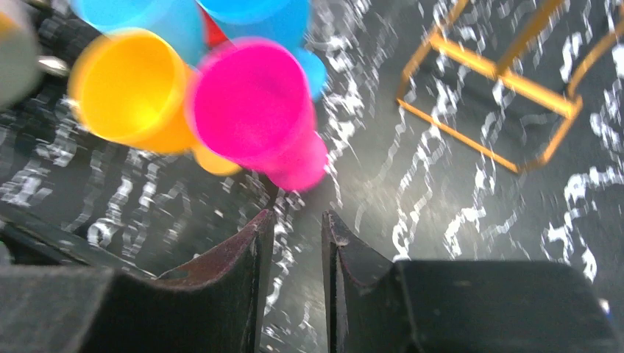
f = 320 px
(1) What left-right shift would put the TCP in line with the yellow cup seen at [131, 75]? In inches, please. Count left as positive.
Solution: 5.5
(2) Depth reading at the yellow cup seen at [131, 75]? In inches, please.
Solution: 10.3
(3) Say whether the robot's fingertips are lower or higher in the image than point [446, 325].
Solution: higher
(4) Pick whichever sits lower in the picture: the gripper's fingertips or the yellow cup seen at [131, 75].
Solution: the gripper's fingertips
